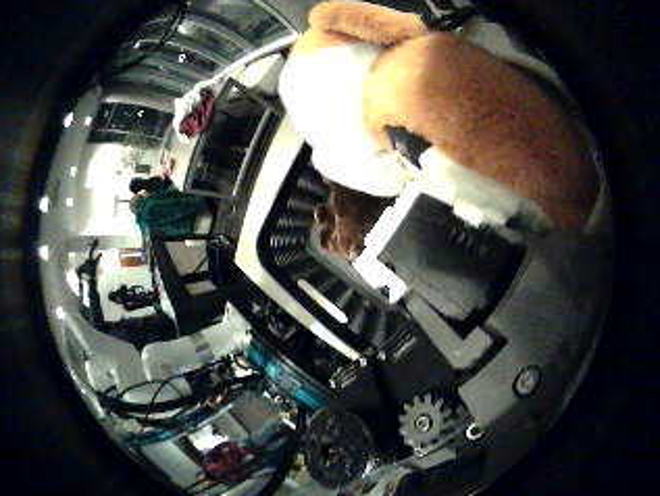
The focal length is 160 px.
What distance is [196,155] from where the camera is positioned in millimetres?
788

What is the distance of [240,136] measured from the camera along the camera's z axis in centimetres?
147.7

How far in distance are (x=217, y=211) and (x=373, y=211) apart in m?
2.14

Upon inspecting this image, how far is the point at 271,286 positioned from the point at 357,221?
33.4cm

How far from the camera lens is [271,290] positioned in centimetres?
43.9

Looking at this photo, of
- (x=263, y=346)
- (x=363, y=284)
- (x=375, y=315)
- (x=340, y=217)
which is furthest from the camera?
(x=263, y=346)

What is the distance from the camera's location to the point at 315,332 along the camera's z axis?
38.6 centimetres

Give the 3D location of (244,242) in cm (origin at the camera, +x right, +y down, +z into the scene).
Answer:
(-28.0, -1.6, 47.6)

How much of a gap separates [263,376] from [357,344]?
45.8 cm

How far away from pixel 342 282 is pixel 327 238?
0.10 meters

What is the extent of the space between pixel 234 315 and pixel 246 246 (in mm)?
231

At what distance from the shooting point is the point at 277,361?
1.243 feet

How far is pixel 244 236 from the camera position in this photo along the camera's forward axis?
47.4 centimetres

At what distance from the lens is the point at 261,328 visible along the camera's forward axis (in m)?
0.43

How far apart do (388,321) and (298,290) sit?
176 mm

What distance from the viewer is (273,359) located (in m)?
0.39

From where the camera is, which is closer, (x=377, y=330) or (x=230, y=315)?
(x=377, y=330)

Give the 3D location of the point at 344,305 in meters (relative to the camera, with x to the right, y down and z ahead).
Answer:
(0.027, 0.103, 0.274)

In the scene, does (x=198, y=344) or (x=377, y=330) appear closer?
(x=377, y=330)

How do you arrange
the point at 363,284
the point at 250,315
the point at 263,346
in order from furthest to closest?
1. the point at 250,315
2. the point at 263,346
3. the point at 363,284

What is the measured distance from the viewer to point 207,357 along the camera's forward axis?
30.6 centimetres

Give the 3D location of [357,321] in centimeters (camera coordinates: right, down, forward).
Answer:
(4.6, 12.5, 25.0)

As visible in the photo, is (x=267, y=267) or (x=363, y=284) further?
(x=363, y=284)
